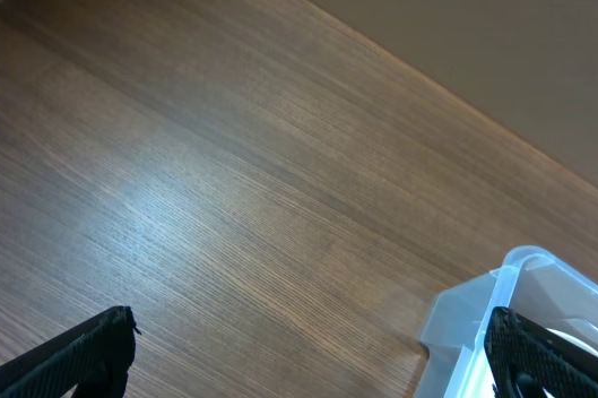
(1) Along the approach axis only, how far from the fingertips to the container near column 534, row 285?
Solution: 17.1 centimetres
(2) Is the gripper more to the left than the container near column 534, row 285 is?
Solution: yes
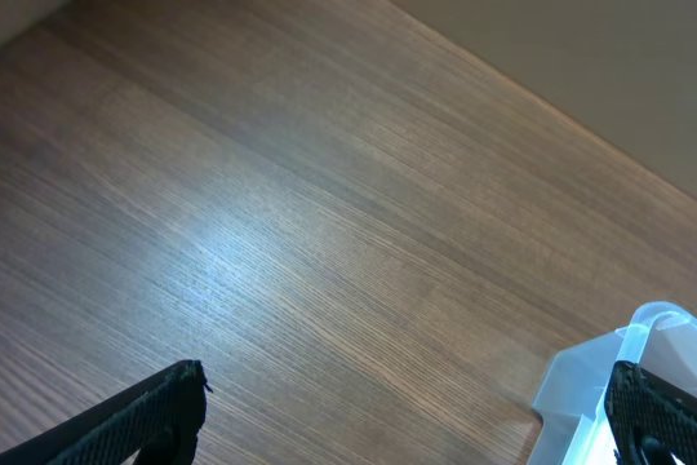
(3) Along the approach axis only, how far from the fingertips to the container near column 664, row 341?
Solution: 17.1 centimetres
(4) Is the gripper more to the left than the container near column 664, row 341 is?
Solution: yes
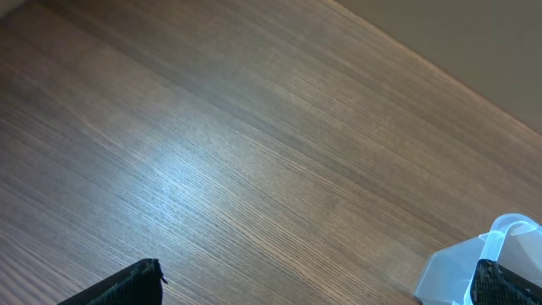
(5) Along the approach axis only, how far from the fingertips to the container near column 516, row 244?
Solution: 17.1 centimetres
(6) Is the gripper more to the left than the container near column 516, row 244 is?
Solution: yes
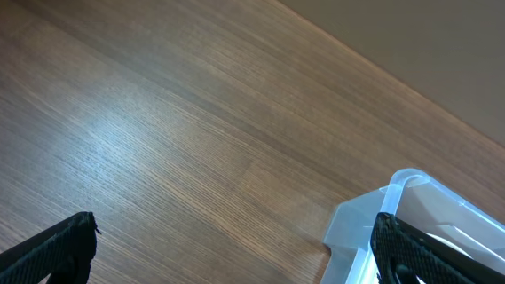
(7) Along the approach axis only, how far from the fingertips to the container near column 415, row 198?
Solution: 16.8 centimetres
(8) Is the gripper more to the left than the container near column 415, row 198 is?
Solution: yes
